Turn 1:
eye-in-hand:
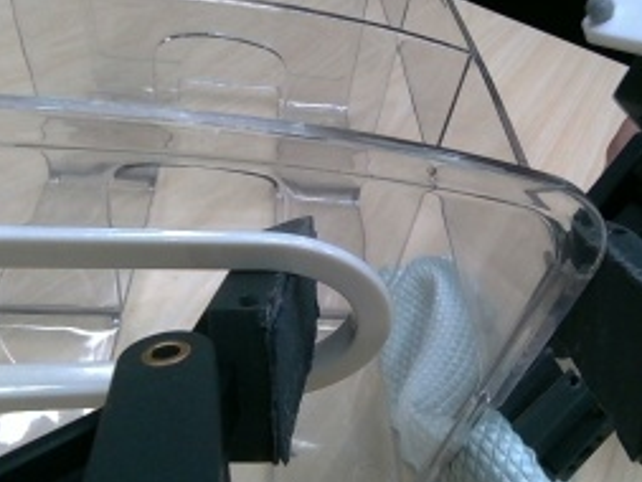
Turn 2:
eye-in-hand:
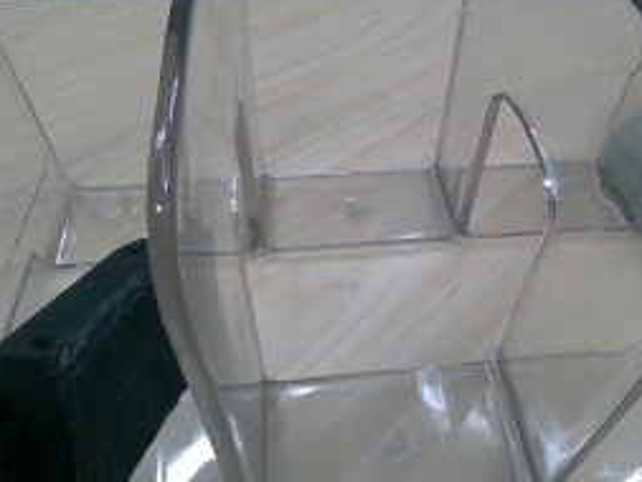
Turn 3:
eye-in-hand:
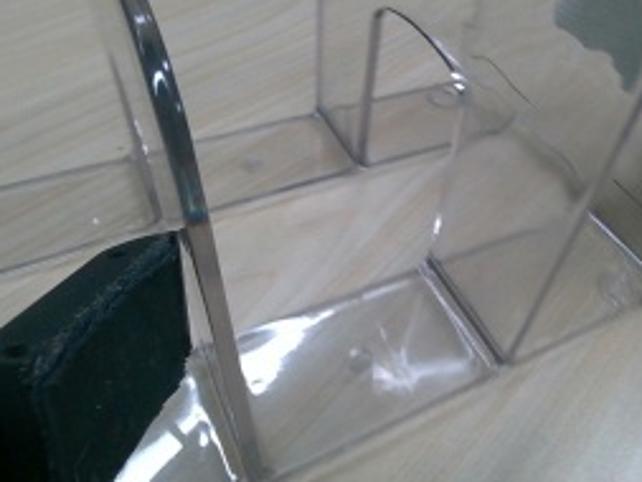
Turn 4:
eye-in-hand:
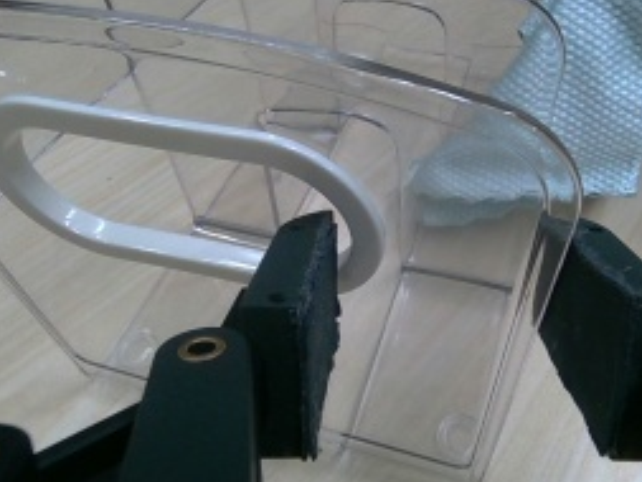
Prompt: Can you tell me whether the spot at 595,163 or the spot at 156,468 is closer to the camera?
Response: I'd say the spot at 156,468.

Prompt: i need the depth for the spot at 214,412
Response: 5.9 centimeters or so.

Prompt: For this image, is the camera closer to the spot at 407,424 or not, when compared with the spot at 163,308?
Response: yep

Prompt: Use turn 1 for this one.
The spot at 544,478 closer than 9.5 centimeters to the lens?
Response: nope

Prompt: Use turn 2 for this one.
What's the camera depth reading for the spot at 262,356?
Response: It's 19.3 centimeters away.

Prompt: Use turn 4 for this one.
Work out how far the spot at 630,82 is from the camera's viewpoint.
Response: Roughly 18.9 centimeters from the viewpoint.

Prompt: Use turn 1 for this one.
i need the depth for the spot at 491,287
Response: Roughly 8.5 centimeters.

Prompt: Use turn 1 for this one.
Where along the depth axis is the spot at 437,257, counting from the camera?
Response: Its depth is about 8.5 centimeters.

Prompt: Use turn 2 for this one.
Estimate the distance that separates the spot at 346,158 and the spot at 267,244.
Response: It's about 6.1 centimeters.

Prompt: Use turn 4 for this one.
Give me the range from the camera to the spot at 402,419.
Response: 19.2 centimeters, roughly.

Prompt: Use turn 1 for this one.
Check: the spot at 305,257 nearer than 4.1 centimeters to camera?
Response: nope

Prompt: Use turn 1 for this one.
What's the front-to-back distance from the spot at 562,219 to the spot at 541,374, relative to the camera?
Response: 7.0 centimeters, approximately.

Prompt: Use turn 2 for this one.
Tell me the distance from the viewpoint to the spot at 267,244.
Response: 22.5 centimeters.

